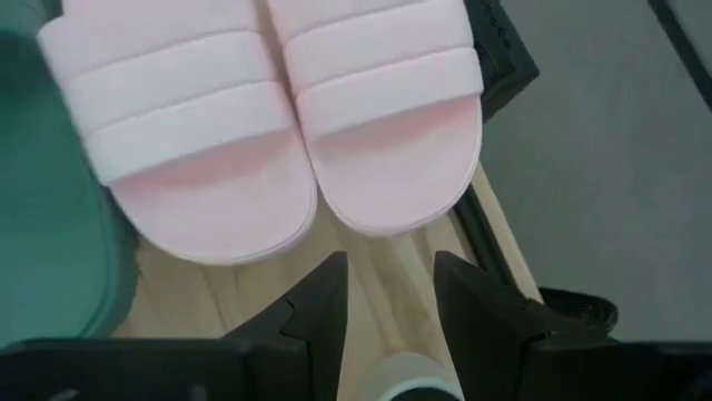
(1) Ranking point (448,282) and the pink slides at (279,124) by distance from the camera, which comes out farther?
Options: point (448,282) | the pink slides at (279,124)
Solution: the pink slides at (279,124)
(2) Tell me how far into the scene point (235,166) sits, measured from the camera.
Options: 0.63 meters | 0.41 meters | 0.17 meters | 0.26 meters
Solution: 0.17 meters
(3) Seen from the camera, which is farther off, point (114,204) or point (97,64)?
Options: point (97,64) | point (114,204)
Solution: point (114,204)
(4) In this picture, how far from the camera is point (158,320)?
Options: 0.21 meters | 0.09 meters | 0.13 meters | 0.33 meters
Solution: 0.33 meters
(5) Along the viewing direction, how far away is point (385,192)?
Options: 0.32 meters | 0.18 meters
Solution: 0.18 meters
(6) The pink slides at (279,124) to point (235,166), how far? No need to be exact.
Solution: 0.03 meters.
(7) Tell me how far into the scene point (564,193) sits, measured from the camera.
Options: 0.64 meters | 1.22 meters
Solution: 1.22 meters
